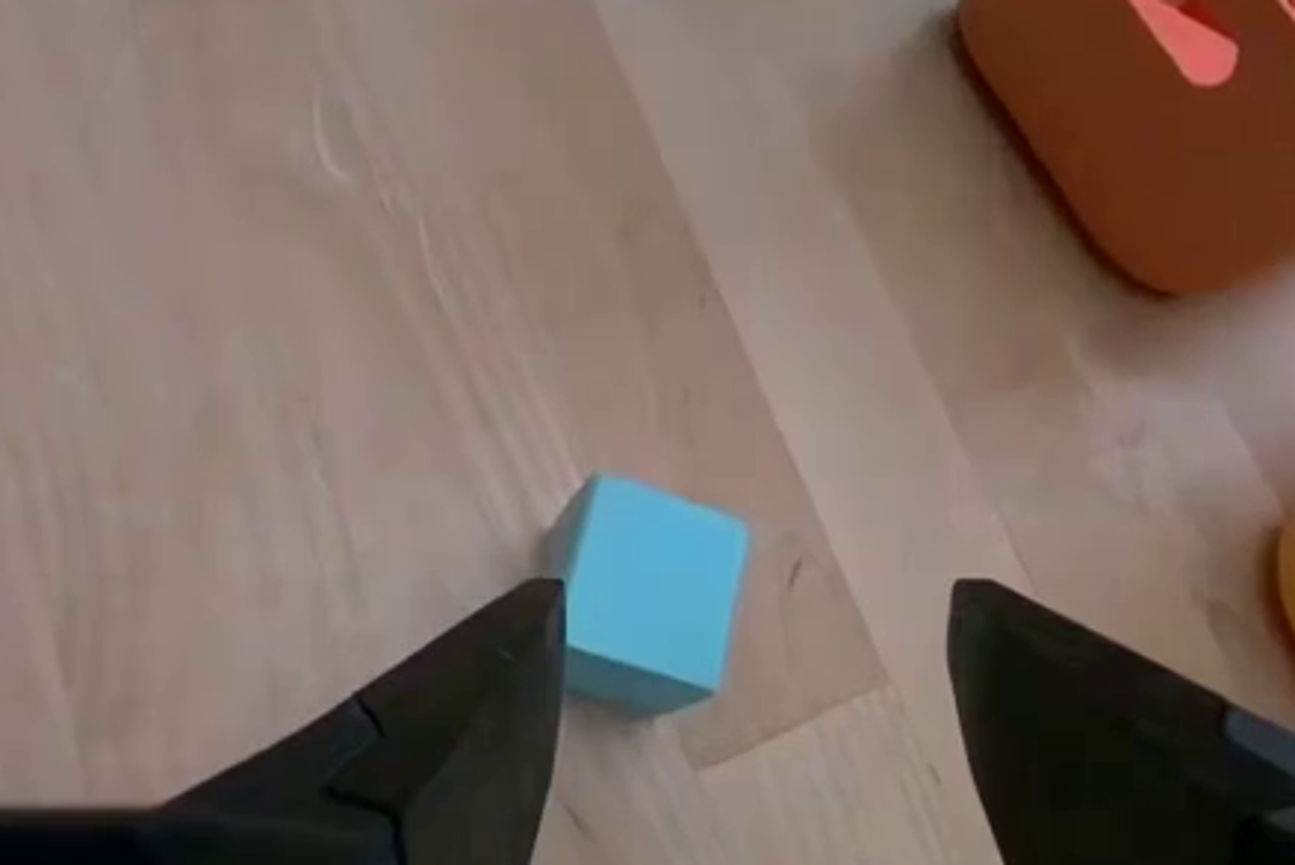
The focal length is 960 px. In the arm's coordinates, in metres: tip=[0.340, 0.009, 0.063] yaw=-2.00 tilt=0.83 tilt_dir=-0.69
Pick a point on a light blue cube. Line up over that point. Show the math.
Light blue cube: pixel (653, 591)
Going straight down, the gripper lands at: (642, 694)
Error right in the image ≈ 0.000 m
Error up in the image ≈ 0.015 m
Image right, in the arm's axes = (cos(yaw), sin(yaw)) = (cos(-2.00), sin(-2.00)) = (-0.416, -0.909)
Image up, in the arm's axes = (-sin(yaw), cos(yaw)) = (0.909, -0.416)
Move = error right * image right + error up * image up = 0.000 * (-0.416, -0.909) + 0.015 * (0.909, -0.416) = (0.014, -0.006) m
New position = tip + move = (0.340, 0.009) + (0.014, -0.006) = (0.354, 0.003) m
Length of the move = sqrt(0.014^2 + (-0.006)^2) = 0.015 m
Lined up before moving (within 0.02 m)? 0.015 < 0.02, so yes
